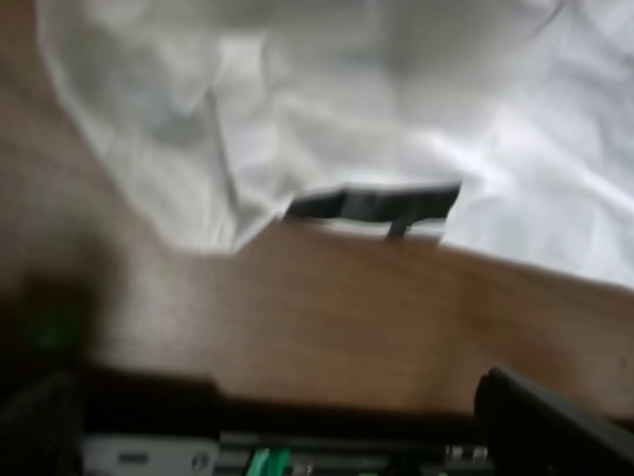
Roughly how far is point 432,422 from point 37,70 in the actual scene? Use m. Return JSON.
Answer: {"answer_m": 0.323}
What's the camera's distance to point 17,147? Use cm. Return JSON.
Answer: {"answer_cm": 16.0}
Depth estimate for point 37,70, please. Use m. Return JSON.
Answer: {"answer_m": 0.152}
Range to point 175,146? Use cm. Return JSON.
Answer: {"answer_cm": 18.0}
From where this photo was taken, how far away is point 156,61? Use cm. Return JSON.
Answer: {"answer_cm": 16.3}
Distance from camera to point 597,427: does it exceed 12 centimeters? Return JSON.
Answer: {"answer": false}
